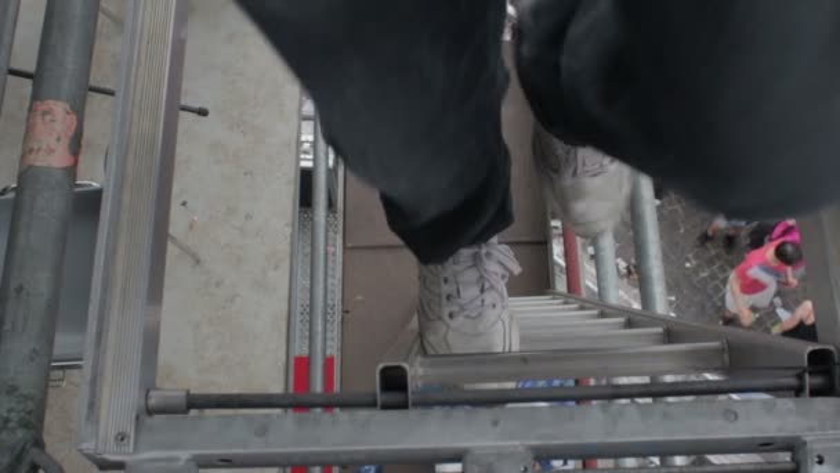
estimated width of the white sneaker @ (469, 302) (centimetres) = 12.8
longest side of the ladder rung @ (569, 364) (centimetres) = 36.9
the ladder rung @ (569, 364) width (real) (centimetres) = 2.9
